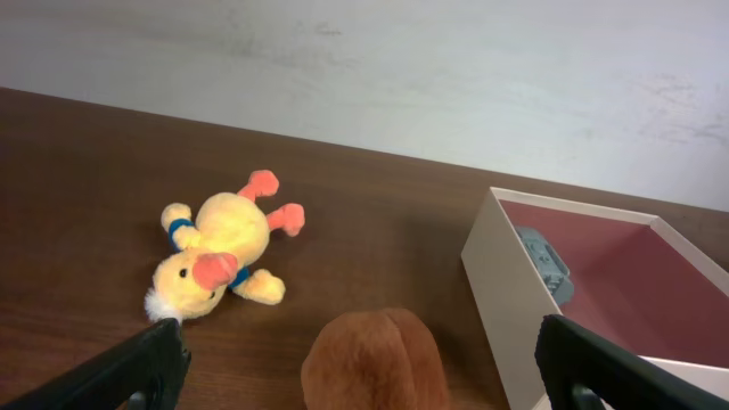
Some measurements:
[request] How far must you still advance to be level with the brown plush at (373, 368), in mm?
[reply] 62 mm.
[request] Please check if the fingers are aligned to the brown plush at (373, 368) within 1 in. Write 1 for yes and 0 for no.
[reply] 0
